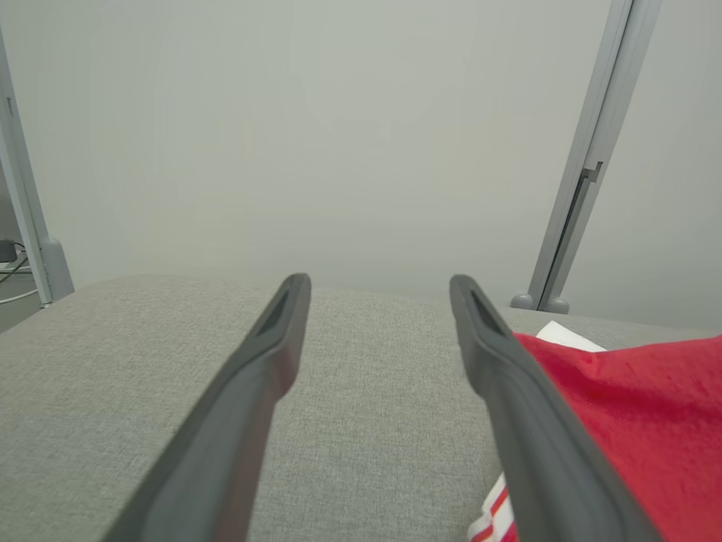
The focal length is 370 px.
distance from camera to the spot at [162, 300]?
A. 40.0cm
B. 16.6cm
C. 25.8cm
A
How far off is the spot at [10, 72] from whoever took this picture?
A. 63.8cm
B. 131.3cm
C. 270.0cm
A
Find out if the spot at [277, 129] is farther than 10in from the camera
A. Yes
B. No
A
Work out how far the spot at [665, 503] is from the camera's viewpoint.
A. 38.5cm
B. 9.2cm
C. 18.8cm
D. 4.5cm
C
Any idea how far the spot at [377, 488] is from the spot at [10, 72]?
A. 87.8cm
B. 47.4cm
A
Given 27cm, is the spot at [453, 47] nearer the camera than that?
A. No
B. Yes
A
